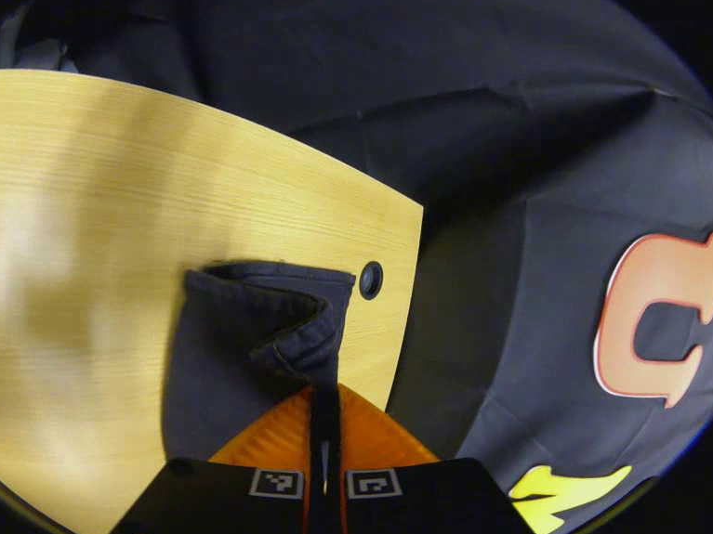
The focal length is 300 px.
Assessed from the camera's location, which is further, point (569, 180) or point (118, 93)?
point (569, 180)

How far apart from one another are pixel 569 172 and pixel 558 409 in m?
0.42

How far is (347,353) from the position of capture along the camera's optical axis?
399mm

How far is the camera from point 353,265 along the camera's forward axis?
0.38 meters

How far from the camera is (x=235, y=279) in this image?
23.5cm

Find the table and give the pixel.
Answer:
[63,238]

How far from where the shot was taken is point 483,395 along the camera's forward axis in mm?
426

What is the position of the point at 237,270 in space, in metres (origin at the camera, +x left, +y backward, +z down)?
(0.100, -0.237, 0.003)

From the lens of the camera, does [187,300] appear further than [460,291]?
No

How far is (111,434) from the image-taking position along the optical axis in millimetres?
142

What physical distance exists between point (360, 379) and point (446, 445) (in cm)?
25.2

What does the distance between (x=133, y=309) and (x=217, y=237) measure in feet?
0.32

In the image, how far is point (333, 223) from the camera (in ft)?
1.11

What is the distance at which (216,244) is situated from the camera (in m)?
0.23

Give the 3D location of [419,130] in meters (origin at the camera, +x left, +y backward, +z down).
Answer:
(-0.132, -0.532, -0.310)

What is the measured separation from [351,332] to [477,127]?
0.46m

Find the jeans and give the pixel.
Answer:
(221, 368)

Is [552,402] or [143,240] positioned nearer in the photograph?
[143,240]

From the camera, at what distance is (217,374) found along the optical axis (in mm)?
190
